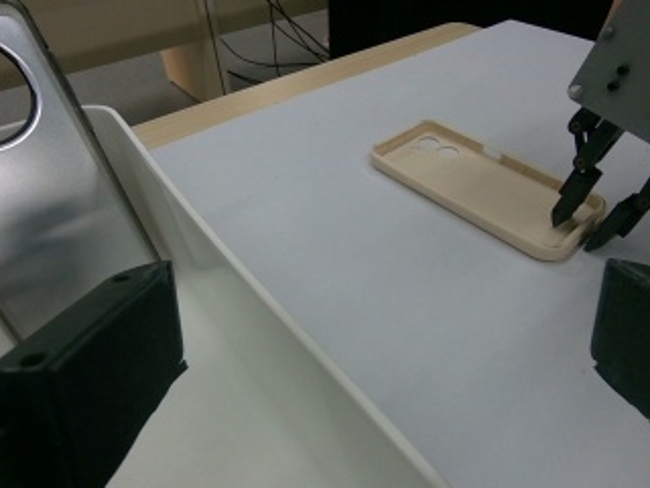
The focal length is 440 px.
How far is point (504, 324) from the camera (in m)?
0.24
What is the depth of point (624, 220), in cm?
26.2
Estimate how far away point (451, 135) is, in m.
0.38
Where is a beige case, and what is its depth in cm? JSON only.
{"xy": [490, 188], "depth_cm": 33.6}
